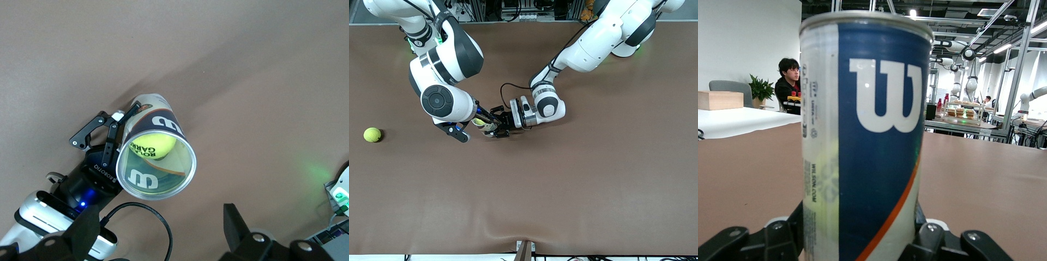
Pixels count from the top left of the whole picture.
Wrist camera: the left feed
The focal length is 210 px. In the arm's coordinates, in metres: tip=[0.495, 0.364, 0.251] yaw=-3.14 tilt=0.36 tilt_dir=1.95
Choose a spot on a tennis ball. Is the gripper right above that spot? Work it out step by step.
Tennis ball: pixel (154, 146)
Spot straight below the gripper: (154, 147)
Offset right in the image ≈ 0.001 m
Offset up in the image ≈ 0.001 m
Image right, in the arm's axes = (cos(yaw), sin(yaw)) = (cos(-3.14), sin(-3.14)) = (-1.000, -0.002)
Image up, in the arm's axes = (-sin(yaw), cos(yaw)) = (0.002, -1.000)
Move = offset right × image right + offset up × image up = 0.001 × (-1.000, -0.002) + 0.001 × (0.002, -1.000) = (-0.001, -0.001) m
New position = tip + move = (0.495, 0.364) + (-0.001, -0.001) = (0.494, 0.363) m
Length of the move = √((-0.001)² + (-0.001)²) = 0.001 m
Lined up (within 0.02 m)? 0.001 < 0.02, so yes
